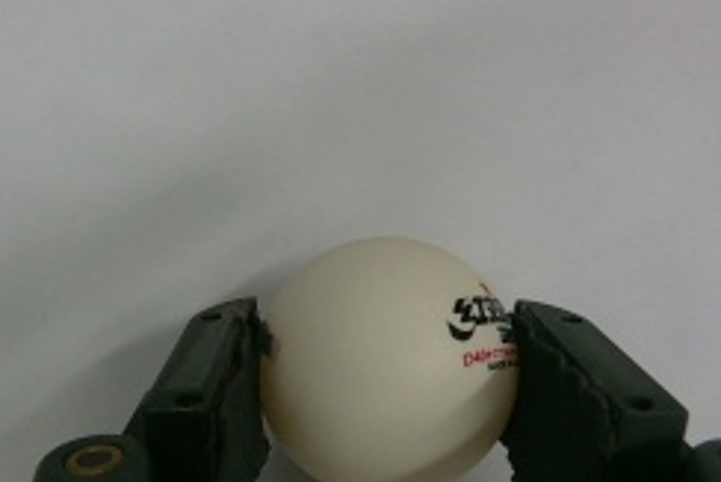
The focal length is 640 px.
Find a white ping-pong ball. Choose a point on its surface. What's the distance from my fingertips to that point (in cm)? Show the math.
Where the fingertips would meet: pixel (379, 374), depth: about 11.4 cm
White ping-pong ball: pixel (385, 371), depth: about 7.3 cm
Ahead = object depth - fingertip depth = 7.3 - 11.4 = -4.1 cm
Right of the fingertips: about -0.3 cm
Down from the fingertips: about -0.3 cm
Total distance = sqrt(ahead^2 + right^2 + down^2) = sqrt((-4.1)^2 + (-0.3)^2 + (-0.3)^2) = 4.1 cm
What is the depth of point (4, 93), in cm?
13.3
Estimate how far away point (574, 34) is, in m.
0.148
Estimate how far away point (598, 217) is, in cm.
13.5
